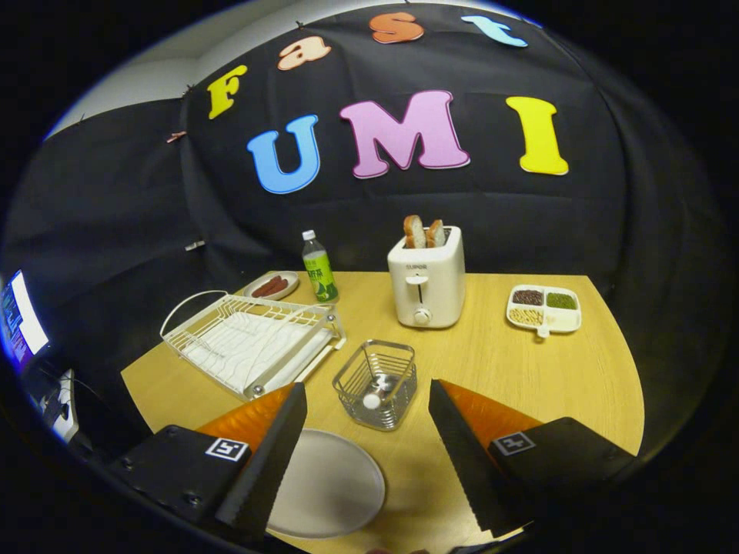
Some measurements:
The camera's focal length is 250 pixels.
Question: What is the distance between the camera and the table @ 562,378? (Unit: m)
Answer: 0.253 m.

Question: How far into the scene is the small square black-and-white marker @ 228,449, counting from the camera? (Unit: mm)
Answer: 56 mm.

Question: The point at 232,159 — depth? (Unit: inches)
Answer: 32.5 in.

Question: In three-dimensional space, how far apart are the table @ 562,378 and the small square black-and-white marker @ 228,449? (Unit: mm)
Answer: 394 mm.

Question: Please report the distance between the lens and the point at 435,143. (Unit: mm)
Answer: 583 mm.

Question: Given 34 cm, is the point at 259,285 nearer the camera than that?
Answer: Nope.

